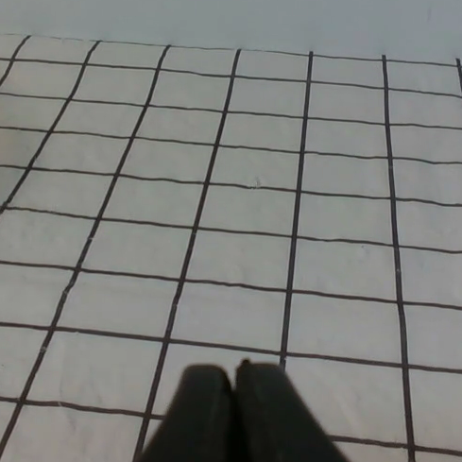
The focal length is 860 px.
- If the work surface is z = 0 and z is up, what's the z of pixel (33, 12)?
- Roughly 1.6 cm.
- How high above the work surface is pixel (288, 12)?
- Roughly 2.7 cm.
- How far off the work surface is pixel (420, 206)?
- Roughly 0.0 cm.
